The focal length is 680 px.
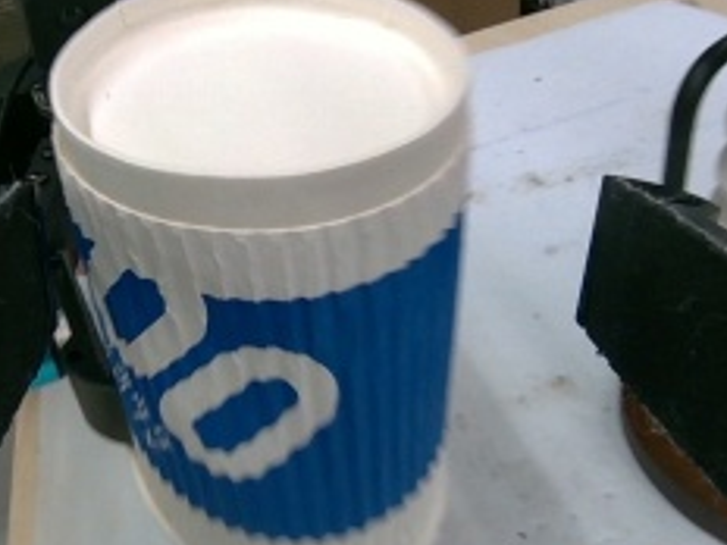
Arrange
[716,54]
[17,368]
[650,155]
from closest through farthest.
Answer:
[17,368]
[716,54]
[650,155]

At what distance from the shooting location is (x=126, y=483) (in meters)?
0.259

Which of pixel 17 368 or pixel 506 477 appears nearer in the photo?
pixel 17 368

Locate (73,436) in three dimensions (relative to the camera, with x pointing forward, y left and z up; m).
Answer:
(0.282, 0.125, -0.071)

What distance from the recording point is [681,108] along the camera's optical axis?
19.8 centimetres

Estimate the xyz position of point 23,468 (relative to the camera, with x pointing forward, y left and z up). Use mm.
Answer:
(272, 143, -83)

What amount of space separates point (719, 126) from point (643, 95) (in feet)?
0.186

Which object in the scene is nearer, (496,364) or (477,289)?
(496,364)

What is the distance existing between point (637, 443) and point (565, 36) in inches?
15.52

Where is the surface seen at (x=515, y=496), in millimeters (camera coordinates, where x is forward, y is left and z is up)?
(240, -49, -75)

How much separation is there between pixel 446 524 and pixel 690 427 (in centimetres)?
16.1

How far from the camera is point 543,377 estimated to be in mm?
280

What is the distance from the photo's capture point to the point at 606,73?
1.593 ft

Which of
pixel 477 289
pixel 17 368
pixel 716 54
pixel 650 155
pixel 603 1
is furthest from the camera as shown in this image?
pixel 603 1

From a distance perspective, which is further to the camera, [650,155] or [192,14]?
[650,155]

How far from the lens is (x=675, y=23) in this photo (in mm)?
534

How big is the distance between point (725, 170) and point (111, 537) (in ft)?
0.756

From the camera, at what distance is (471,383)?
0.921ft

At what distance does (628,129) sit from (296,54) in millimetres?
365

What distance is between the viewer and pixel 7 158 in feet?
0.532

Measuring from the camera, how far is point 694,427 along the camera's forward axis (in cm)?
8.6

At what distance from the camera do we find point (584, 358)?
0.285 meters

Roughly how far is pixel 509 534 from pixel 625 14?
46.9cm
